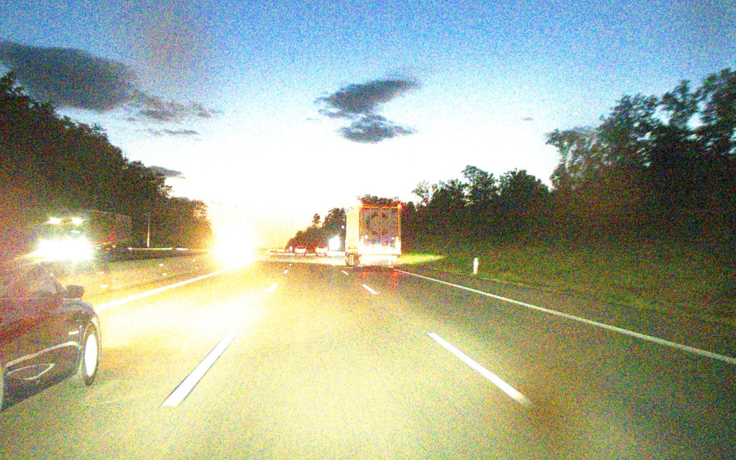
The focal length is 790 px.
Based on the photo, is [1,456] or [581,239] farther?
[581,239]

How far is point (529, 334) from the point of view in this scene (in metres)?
14.5

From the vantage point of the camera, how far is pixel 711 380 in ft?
31.6

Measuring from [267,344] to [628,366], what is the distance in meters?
5.33

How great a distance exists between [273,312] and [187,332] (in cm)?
463

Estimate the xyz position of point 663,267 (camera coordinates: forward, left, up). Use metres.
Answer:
(32.48, -11.93, -1.43)

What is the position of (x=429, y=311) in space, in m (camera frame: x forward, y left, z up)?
(19.29, -1.50, -1.89)

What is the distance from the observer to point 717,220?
108ft

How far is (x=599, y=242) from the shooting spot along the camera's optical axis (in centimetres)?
4272

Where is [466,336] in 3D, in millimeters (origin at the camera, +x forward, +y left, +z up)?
(13926, -1725, -1785)

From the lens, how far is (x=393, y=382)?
9.07 m

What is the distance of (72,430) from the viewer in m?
6.41

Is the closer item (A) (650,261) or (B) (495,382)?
(B) (495,382)

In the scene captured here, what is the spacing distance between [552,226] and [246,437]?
52200 mm

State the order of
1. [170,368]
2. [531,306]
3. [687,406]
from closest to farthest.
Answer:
1. [687,406]
2. [170,368]
3. [531,306]

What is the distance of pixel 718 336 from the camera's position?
14.7 metres

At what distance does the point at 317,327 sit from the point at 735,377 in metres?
7.58

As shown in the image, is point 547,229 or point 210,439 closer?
point 210,439

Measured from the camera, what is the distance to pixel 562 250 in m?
45.8

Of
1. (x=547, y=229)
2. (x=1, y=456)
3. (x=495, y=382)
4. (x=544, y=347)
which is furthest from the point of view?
(x=547, y=229)

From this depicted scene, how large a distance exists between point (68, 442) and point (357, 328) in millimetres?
9116

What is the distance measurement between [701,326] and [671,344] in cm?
416

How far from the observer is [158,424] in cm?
668
